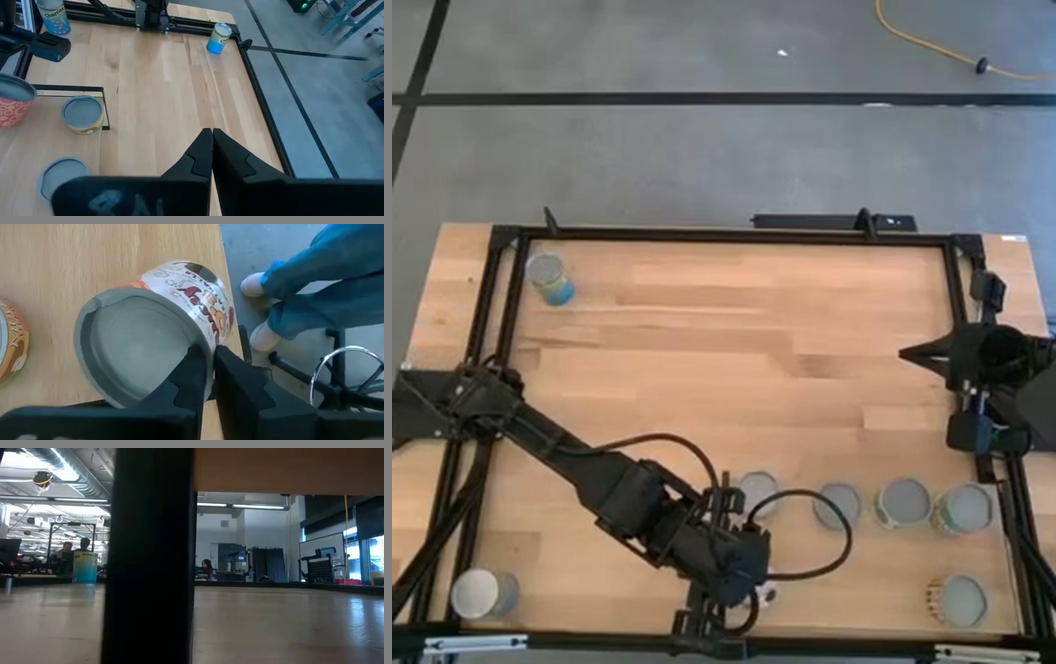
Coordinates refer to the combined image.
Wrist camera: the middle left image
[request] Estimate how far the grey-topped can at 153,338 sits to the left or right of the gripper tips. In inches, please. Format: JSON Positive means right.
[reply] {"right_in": -0.9}
